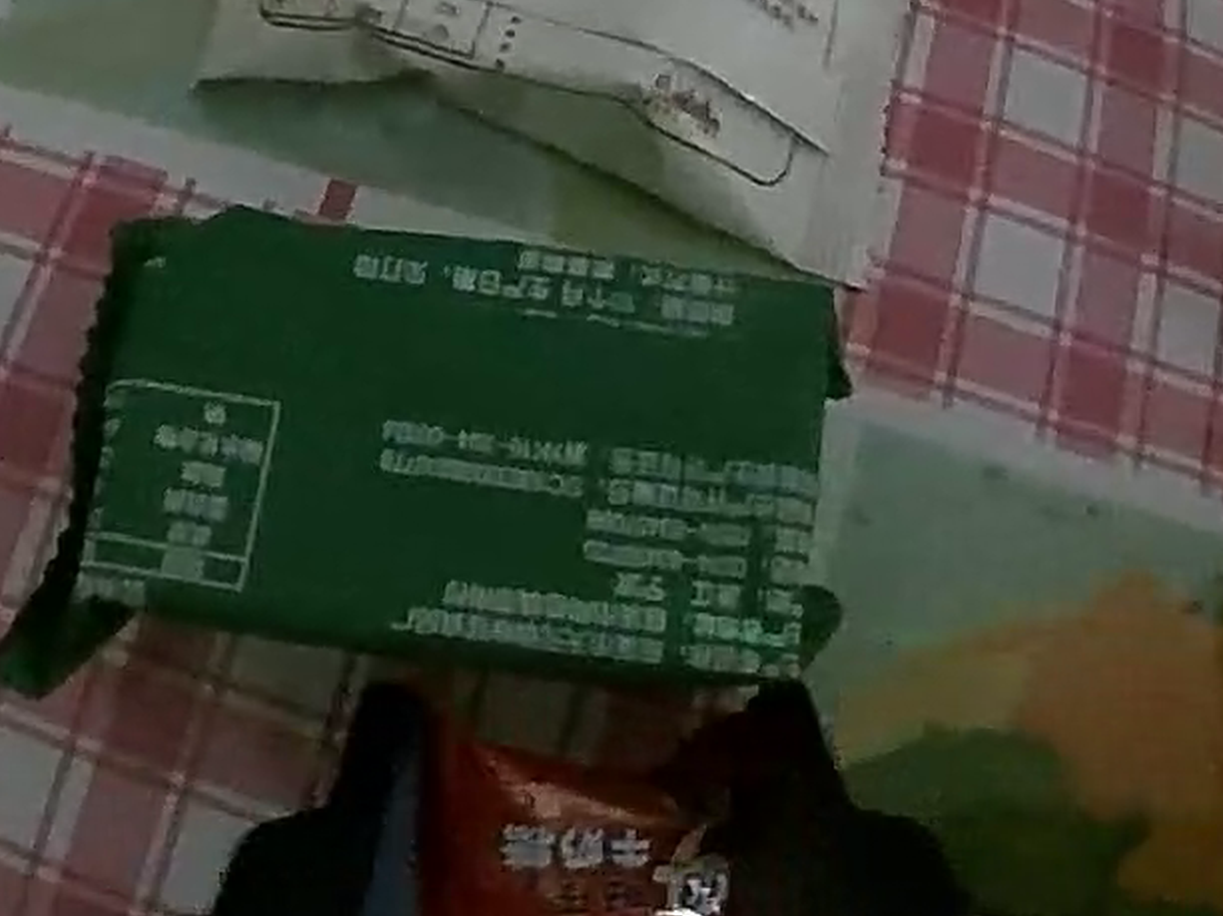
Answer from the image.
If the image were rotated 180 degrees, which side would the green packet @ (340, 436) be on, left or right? right
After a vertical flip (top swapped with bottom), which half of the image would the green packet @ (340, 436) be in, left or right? left
